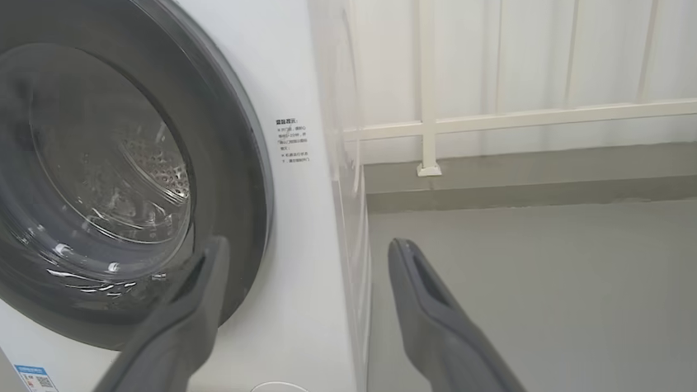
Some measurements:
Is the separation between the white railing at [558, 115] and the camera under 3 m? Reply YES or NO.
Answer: YES
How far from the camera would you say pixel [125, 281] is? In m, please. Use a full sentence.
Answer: Pixel [125, 281] lies at roughly 0.505 m from the camera.
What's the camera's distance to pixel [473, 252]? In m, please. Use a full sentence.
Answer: Seen from the camera, pixel [473, 252] lies at a depth of 1.064 m.
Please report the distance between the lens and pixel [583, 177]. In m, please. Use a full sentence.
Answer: Pixel [583, 177] appears at a camera distance of 1.231 m.
